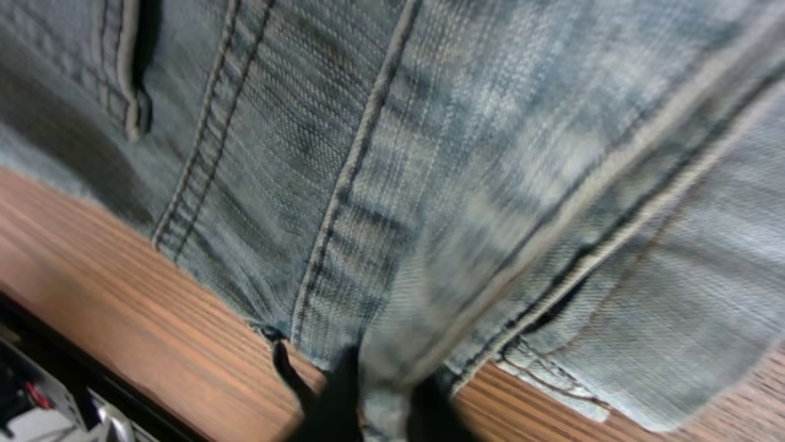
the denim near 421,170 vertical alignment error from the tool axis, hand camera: Up: 37 mm
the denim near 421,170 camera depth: 111 mm
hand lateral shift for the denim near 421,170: Right: 9 mm
